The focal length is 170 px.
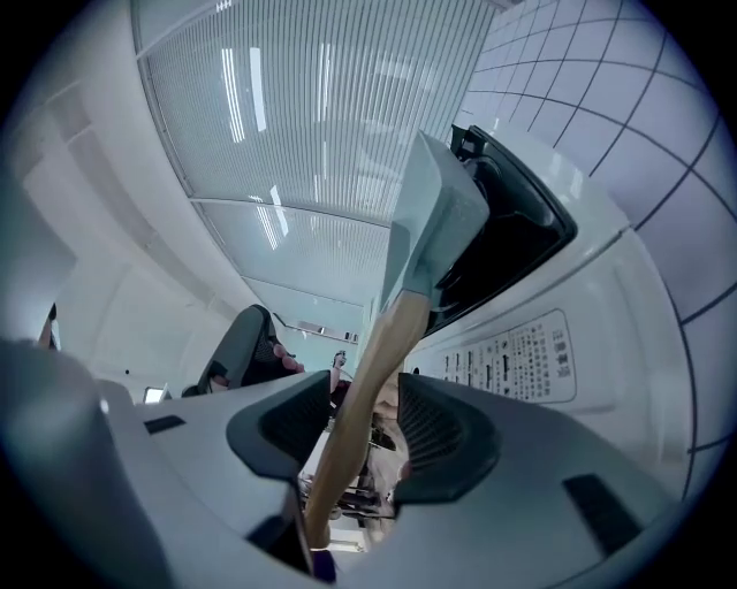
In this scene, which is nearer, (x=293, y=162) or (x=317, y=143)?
(x=317, y=143)

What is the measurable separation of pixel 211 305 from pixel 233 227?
219.2cm

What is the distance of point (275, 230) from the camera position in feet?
3.566

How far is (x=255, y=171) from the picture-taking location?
0.716 meters

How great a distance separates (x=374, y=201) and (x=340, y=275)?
73.6 centimetres

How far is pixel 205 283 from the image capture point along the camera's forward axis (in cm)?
219.6

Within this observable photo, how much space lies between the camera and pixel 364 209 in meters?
0.865

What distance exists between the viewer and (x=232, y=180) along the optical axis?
0.757 metres

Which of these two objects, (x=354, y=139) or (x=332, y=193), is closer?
(x=354, y=139)

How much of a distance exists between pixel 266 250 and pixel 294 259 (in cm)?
24.6

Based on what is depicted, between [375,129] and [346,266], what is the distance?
915mm

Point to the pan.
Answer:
(431, 219)

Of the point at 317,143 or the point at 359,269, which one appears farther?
the point at 359,269

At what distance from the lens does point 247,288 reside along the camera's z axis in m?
1.992

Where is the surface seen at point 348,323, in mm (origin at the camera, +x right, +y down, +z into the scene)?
(-266, 456, 2411)

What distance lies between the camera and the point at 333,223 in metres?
0.973

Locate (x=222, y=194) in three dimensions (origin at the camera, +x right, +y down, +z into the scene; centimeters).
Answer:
(-93.9, -62.9, 85.2)

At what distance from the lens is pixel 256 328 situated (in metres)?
0.149

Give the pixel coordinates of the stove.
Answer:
[518,230]

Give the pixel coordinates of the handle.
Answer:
(363, 392)
